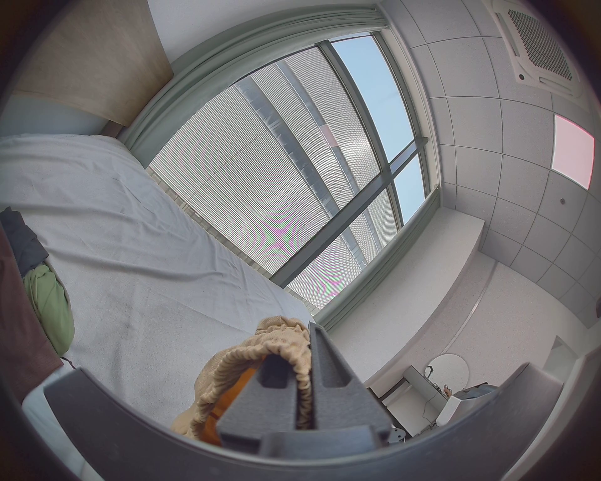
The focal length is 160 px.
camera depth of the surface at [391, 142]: 5.1 feet
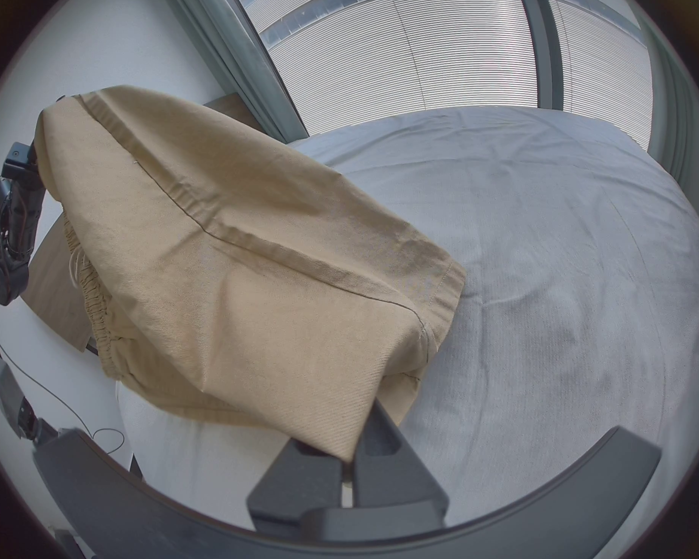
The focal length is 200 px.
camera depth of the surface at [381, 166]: 1.3 feet
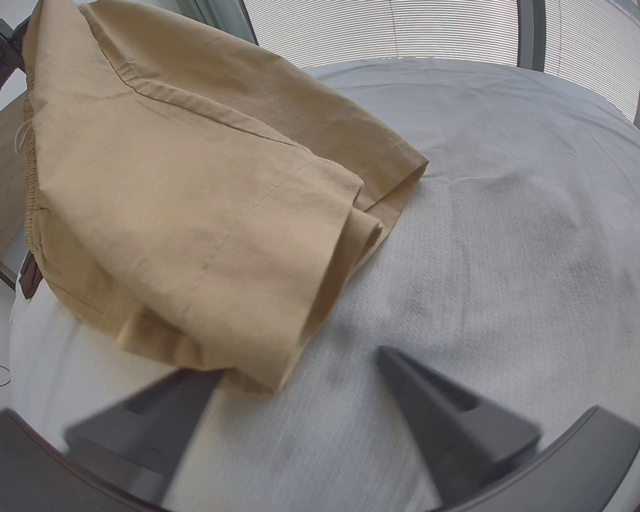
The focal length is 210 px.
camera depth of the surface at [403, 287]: 0.3 feet
